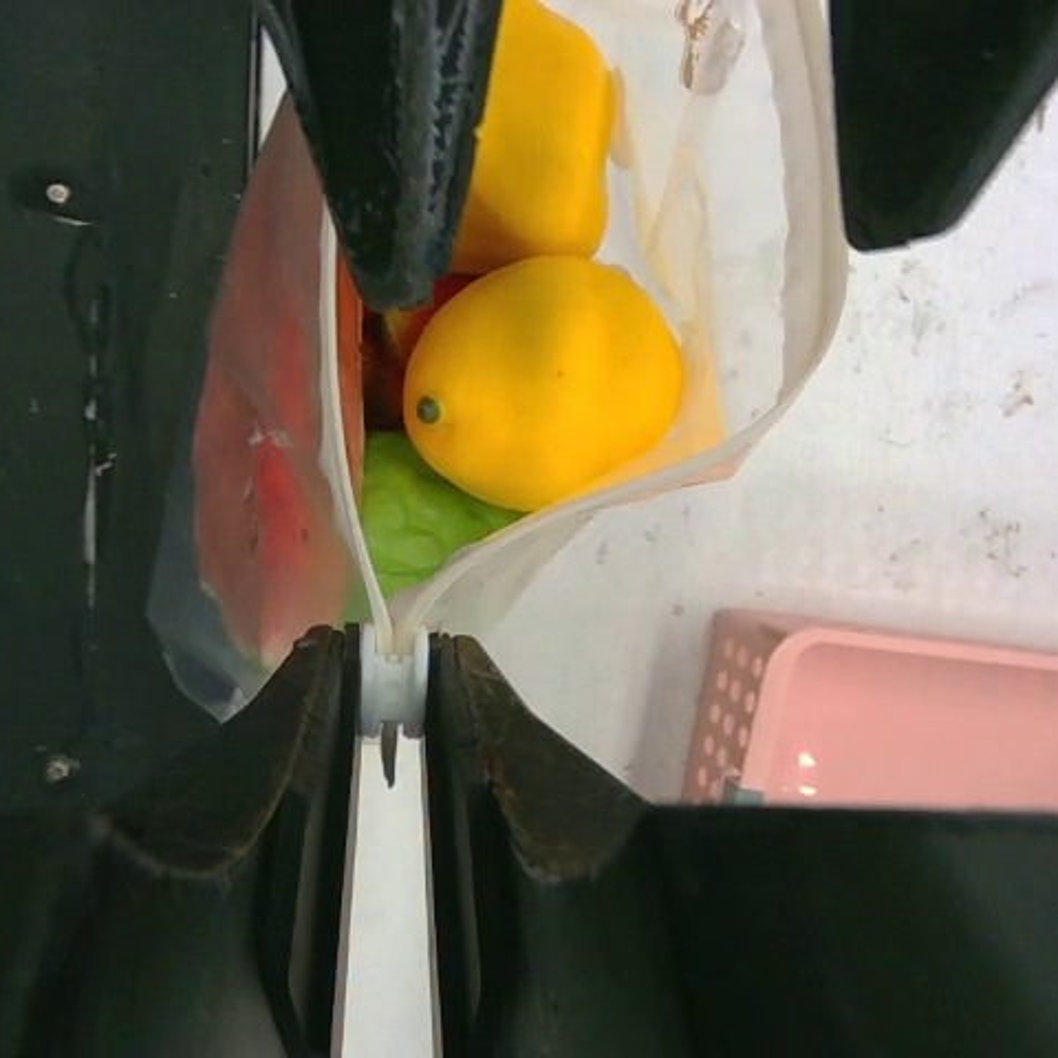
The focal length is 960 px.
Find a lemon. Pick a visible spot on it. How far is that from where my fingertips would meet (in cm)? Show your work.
Where the fingertips would meet: at (390, 645), depth: about 14.9 cm
Lemon: at (543, 380), depth: about 23.0 cm
Ahead = object depth - fingertip depth = 23.0 - 14.9 = 8.1 cm
Right of the fingertips: about 3.5 cm
Down from the fingertips: about -5.4 cm
Distance = sqrt(ahead^2 + right^2 + down^2) = sqrt(8.1^2 + 3.5^2 + (-5.4)^2) = 10.3 cm
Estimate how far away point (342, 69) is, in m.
0.08
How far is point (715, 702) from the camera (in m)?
0.42
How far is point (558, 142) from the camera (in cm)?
24.5
